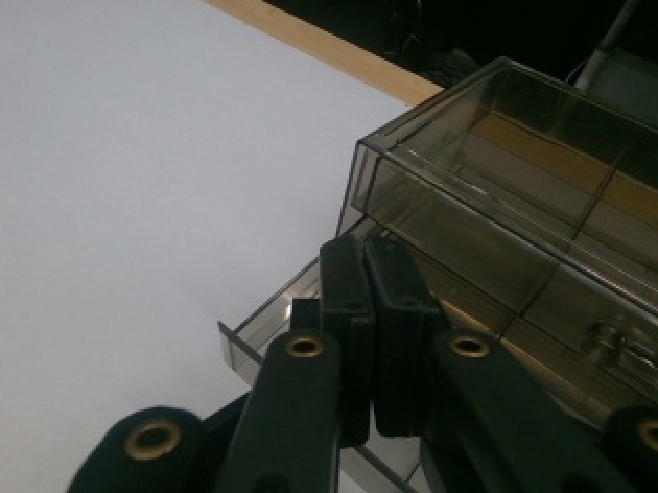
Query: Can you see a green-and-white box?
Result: No
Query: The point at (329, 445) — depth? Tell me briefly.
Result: Looks like 5.2 cm.
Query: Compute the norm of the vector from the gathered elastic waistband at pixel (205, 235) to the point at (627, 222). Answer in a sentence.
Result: The camera can't see the gathered elastic waistband from here.
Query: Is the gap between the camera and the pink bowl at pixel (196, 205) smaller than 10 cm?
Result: I can't answer that: there isn't a pink bowl in the photo.
